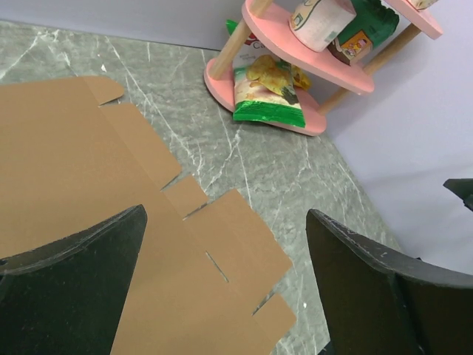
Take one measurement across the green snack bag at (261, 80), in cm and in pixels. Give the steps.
Actual span ≈ 13.0 cm
Opposite edges: (234, 80), (292, 80)
Span in pixels = 292 − 234 = 58 px
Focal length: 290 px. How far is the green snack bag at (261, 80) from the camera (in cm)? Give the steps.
Distance = focal length × actual span / span in pixels = 290 × 13.0 / 58 = 65.0 cm
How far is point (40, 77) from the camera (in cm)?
45.5
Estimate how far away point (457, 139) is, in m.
0.685
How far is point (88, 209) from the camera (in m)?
0.396
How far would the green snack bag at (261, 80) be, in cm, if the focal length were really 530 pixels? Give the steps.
Distance = focal length × actual span / span in pixels = 530 × 13.0 / 58 = 118.8 cm
